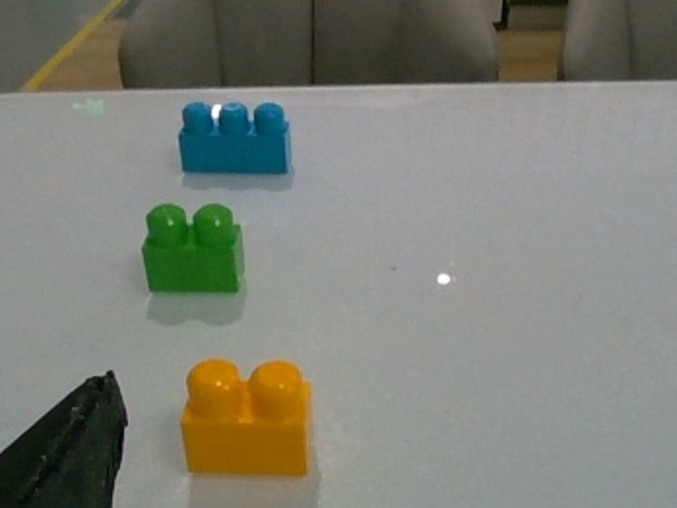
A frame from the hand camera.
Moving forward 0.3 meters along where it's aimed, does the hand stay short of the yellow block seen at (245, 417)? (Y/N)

N

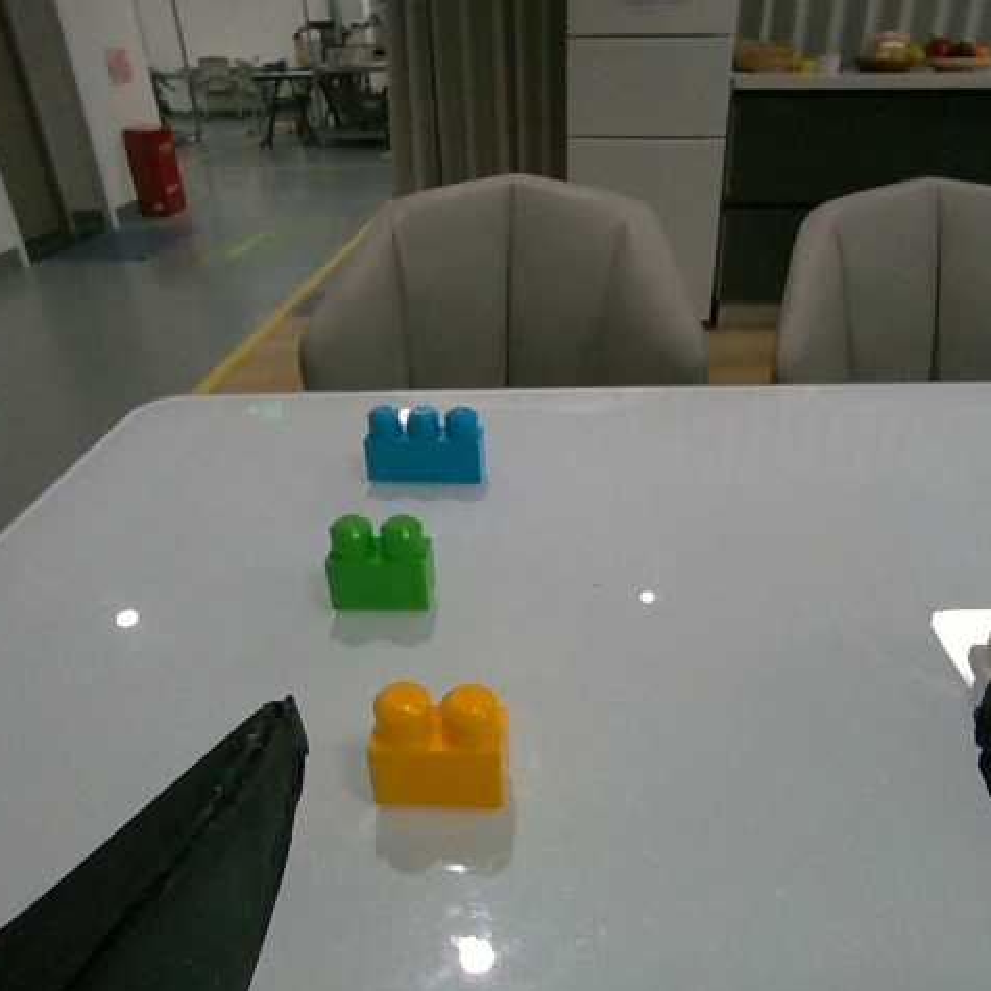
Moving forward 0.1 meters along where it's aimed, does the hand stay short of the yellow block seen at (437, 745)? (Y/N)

Y

